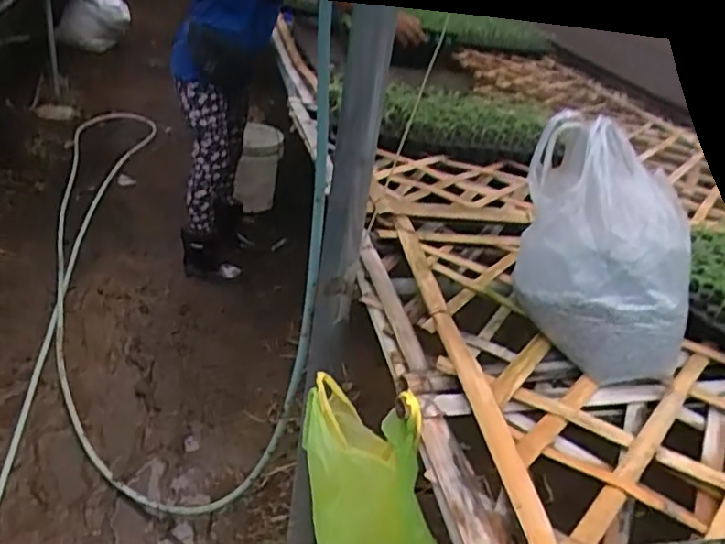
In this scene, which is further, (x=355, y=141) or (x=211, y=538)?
(x=211, y=538)

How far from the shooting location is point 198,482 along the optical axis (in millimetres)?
1960

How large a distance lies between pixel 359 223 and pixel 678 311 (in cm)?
51.3

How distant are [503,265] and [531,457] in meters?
0.495

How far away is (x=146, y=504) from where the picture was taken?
183.0 cm

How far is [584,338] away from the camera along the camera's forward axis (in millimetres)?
905

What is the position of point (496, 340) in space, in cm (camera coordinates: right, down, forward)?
(21.9, 11.2, 107.7)

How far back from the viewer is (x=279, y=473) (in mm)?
1990

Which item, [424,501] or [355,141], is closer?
[424,501]

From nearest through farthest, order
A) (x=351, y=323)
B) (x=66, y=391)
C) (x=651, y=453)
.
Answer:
(x=651, y=453)
(x=351, y=323)
(x=66, y=391)

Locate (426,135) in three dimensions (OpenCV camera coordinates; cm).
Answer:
(17.1, -36.8, 177.1)

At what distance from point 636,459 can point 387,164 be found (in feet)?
3.093

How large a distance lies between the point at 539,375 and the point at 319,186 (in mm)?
504

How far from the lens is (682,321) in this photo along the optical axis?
0.923 meters

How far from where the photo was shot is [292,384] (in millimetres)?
1390

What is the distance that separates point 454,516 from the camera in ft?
2.316

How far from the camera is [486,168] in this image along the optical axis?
170.0cm

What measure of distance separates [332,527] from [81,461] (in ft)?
4.295

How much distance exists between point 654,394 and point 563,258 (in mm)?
243

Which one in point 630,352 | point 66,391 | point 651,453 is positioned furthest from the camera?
point 66,391

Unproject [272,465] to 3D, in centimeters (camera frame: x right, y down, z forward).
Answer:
(-27.2, 58.5, 198.9)

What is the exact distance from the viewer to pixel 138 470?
6.459 ft

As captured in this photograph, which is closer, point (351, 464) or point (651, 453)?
point (651, 453)
